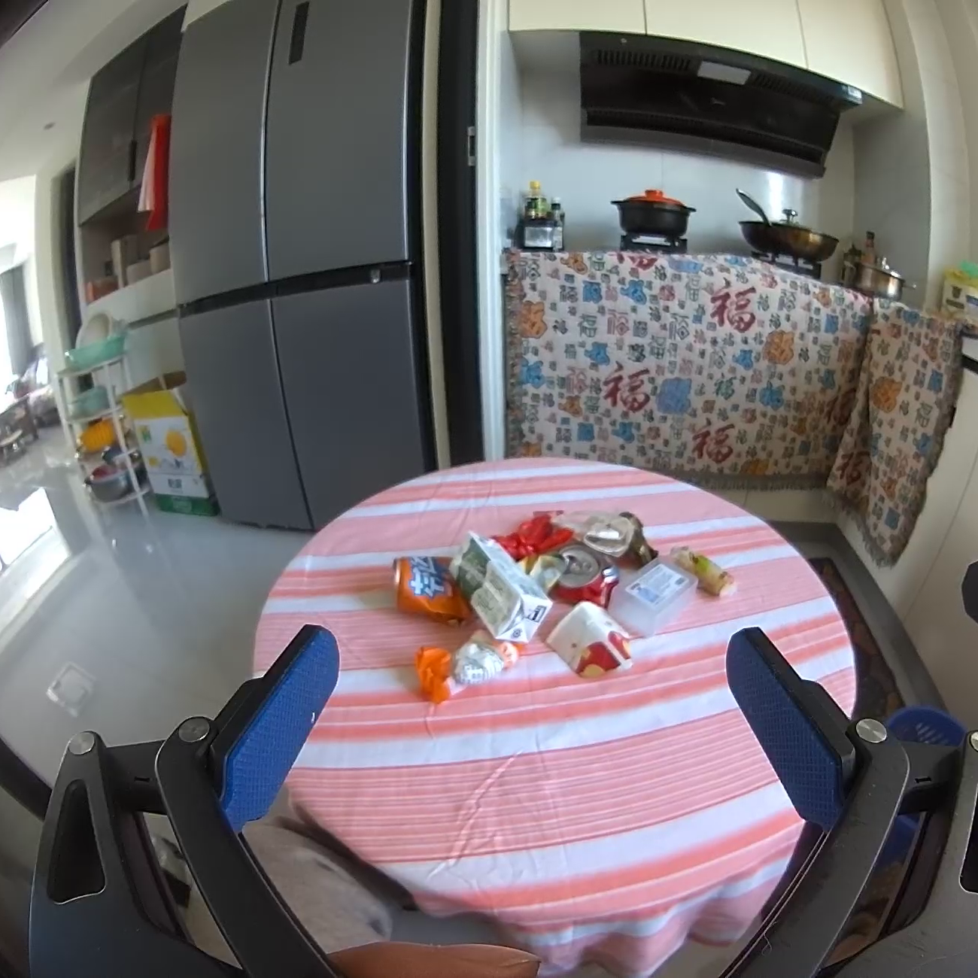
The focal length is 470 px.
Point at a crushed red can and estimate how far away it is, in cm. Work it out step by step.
Location: (590, 578)
Edges: (563, 572), (618, 578)
Apparent size = sqrt((618 - 563)**2 + (578 - 572)**2) = 55 px
Real size ~ 5.9 cm
Distance from the camera = focal length * real size / apparent size = 470 * 5.9 / 55 = 50.4 cm
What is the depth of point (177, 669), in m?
0.964
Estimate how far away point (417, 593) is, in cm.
44.0
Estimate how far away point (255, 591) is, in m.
1.263
